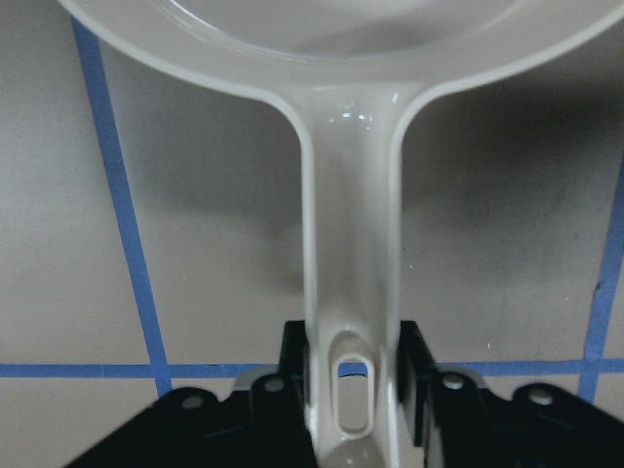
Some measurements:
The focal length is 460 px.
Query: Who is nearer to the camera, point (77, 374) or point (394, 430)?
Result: point (394, 430)
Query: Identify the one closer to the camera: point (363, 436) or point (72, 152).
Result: point (363, 436)
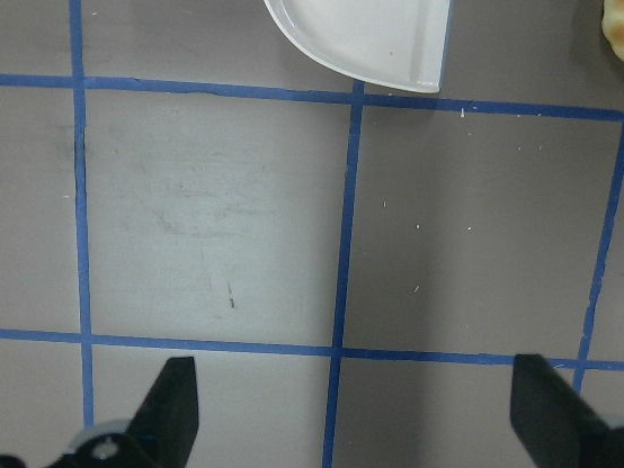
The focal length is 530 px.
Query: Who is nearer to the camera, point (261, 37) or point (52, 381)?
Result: point (261, 37)
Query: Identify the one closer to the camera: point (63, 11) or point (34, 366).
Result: point (63, 11)
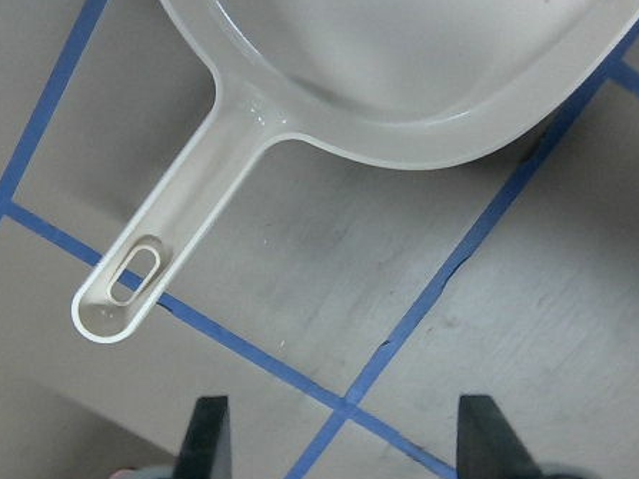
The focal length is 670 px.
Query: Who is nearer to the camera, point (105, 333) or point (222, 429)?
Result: point (222, 429)
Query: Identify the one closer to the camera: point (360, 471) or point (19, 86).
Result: point (19, 86)
